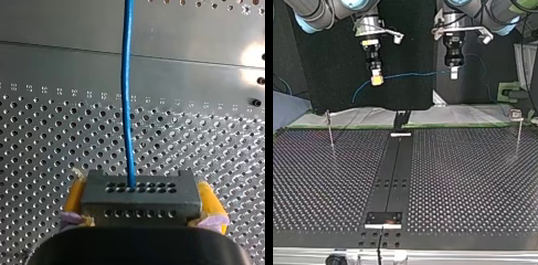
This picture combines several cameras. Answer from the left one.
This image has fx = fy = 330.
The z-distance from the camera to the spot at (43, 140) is 0.468 meters.
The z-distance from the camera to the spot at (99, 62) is 0.438 meters.
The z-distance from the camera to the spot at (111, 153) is 0.473 meters.
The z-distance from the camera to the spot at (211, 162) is 0.479 meters.
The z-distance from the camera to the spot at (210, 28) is 0.425 meters.
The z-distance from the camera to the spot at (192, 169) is 0.480 meters.
